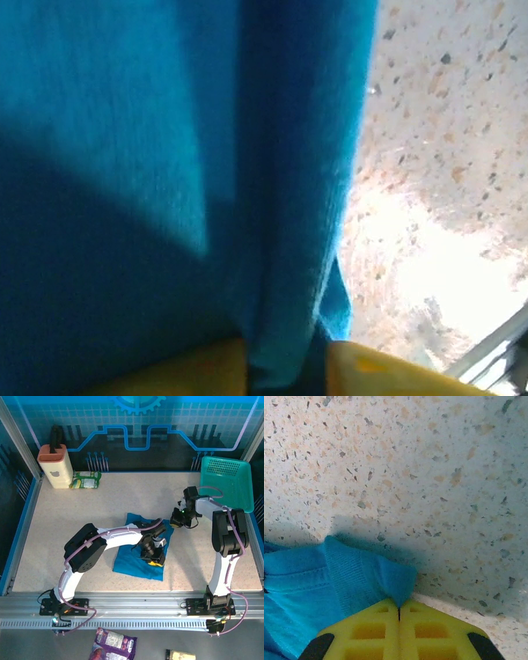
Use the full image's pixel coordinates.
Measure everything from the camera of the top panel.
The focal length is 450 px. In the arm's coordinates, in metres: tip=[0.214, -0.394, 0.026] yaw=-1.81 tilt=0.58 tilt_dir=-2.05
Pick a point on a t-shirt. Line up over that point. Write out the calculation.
T-shirt: at (82, 95)
Spot straight below the gripper: (285, 364)
Gap right in the picture: about -0.023 m
Gap up in the picture: about 0.060 m
Picture right, in the arm's axes = (cos(yaw), sin(yaw)) = (cos(-1.81), sin(-1.81)) = (-0.237, -0.972)
Picture up, in the arm's axes = (-sin(yaw), cos(yaw)) = (0.972, -0.237)
Move = gap right * picture right + gap up * picture up = -0.023 * (-0.237, -0.972) + 0.060 * (0.972, -0.237) = (0.064, 0.008) m
Target = tip + move = (0.214, -0.394) + (0.064, 0.008) = (0.278, -0.386) m
Distance to move = sqrt(0.064^2 + 0.008^2) = 0.064 m
Lined up already (within 0.02 m)? 0.064 >= 0.02, so no
